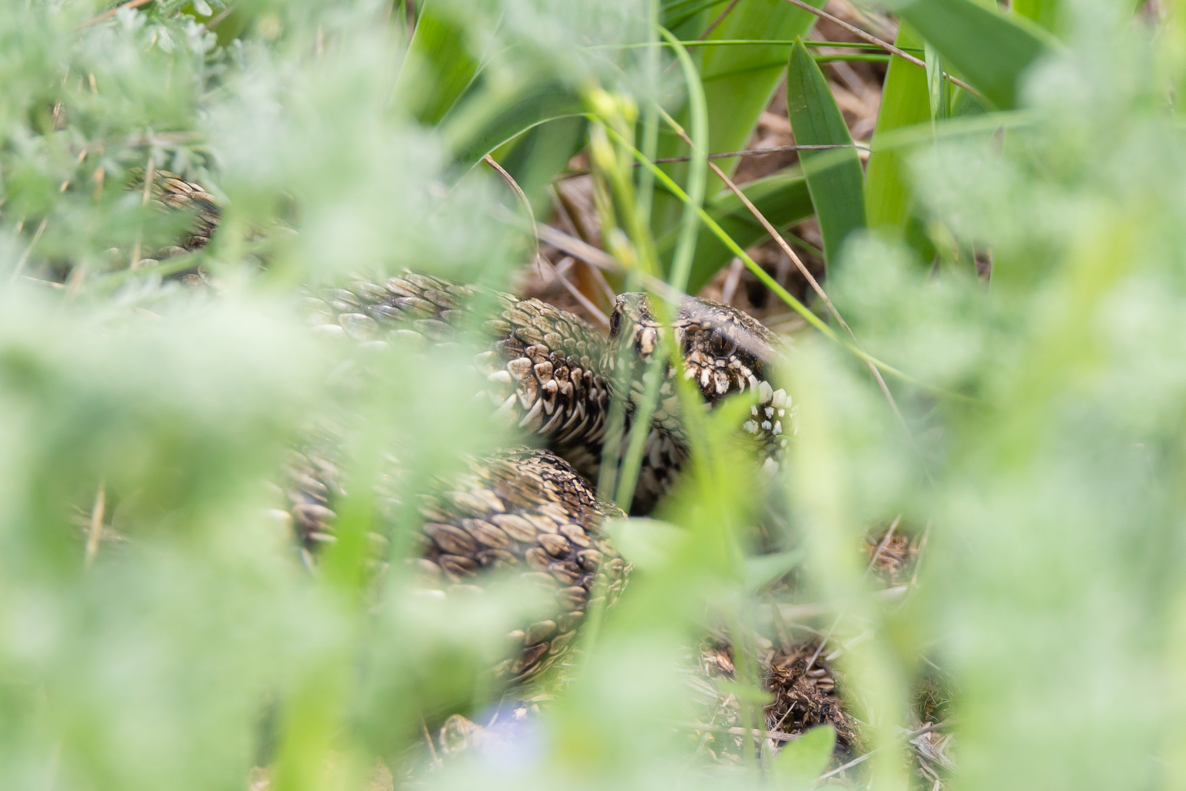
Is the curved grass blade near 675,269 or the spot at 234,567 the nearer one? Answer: Should be the spot at 234,567.
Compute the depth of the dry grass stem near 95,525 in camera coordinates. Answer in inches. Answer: The dry grass stem near 95,525 sits about 6.1 inches away.
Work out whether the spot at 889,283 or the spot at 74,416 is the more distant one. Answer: It's the spot at 889,283.
